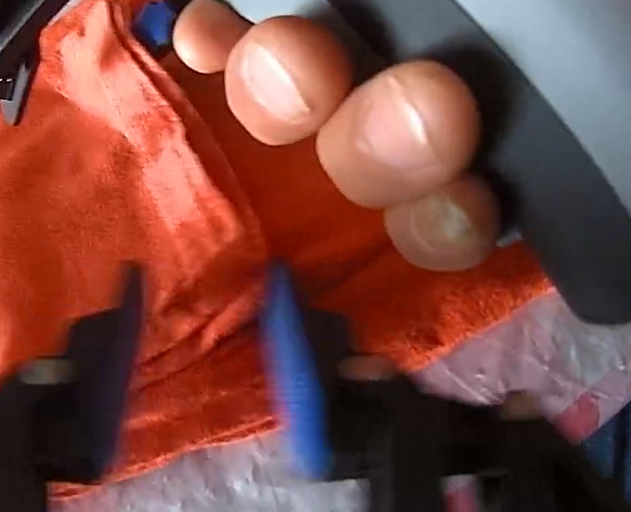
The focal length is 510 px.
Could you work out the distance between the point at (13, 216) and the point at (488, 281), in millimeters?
151 mm
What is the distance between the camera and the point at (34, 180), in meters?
0.162 m
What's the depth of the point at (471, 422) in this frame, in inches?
3.0 in
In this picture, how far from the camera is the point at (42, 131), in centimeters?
17.5 cm
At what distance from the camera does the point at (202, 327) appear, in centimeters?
11.7 cm
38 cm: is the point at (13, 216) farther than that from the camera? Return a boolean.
False
